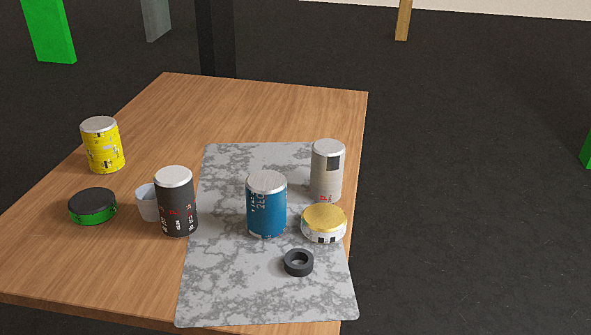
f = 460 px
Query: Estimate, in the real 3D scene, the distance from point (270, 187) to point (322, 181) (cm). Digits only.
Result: 14.5
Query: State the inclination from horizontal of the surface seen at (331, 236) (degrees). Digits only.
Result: 90
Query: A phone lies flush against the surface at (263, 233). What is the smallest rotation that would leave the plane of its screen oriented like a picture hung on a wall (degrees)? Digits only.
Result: 0
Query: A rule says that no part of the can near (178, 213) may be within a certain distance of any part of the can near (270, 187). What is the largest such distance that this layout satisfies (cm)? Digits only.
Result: 9.2
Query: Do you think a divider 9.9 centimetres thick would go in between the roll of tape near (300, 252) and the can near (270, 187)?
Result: No
